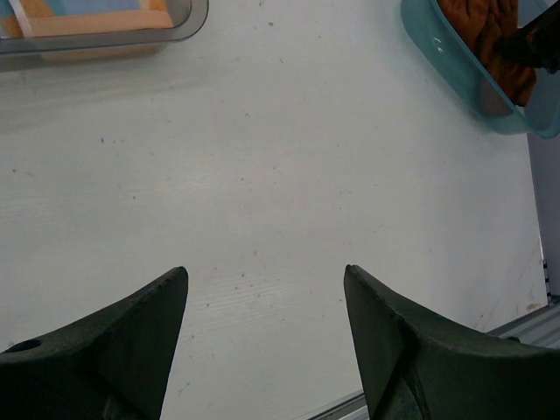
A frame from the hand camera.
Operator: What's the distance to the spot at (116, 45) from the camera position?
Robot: about 26.9 centimetres
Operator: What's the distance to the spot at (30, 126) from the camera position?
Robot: about 31.0 centimetres
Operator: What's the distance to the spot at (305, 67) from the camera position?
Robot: about 44.6 centimetres
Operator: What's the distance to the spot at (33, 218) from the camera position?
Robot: about 30.8 centimetres
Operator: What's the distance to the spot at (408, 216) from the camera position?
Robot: about 51.1 centimetres
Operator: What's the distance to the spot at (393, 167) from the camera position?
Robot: about 50.3 centimetres
